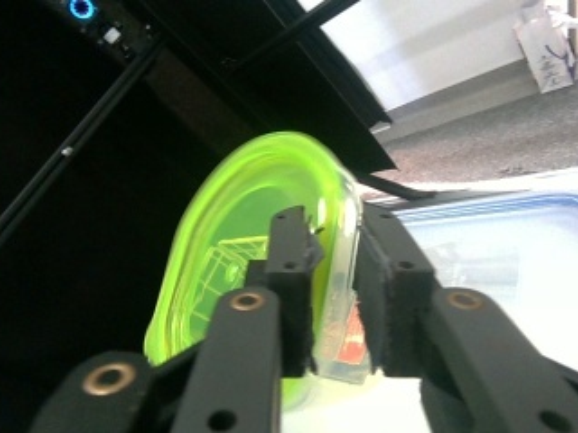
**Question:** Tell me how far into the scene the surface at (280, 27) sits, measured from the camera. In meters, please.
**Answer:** Around 1.15 m.

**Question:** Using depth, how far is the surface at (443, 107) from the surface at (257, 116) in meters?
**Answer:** Around 0.85 m.

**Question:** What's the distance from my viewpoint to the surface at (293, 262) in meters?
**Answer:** Around 0.09 m.

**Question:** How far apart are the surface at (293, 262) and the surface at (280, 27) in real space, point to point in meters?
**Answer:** Around 1.20 m.

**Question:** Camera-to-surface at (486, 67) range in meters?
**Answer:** Around 1.50 m.

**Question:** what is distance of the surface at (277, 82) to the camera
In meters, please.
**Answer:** Around 1.39 m.

